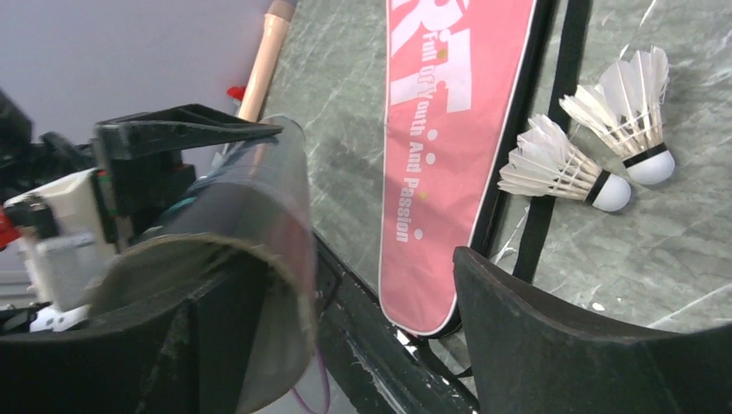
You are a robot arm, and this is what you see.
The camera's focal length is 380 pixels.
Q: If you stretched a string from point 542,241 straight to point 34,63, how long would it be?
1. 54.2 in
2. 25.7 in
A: 2
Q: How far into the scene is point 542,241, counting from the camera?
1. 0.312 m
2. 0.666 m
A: 1
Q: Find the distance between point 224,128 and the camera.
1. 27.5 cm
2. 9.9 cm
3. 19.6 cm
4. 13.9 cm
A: 1
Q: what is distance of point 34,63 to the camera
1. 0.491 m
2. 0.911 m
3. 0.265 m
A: 1
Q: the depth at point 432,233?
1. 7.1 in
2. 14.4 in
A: 2
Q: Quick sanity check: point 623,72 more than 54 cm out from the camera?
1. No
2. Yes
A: 1
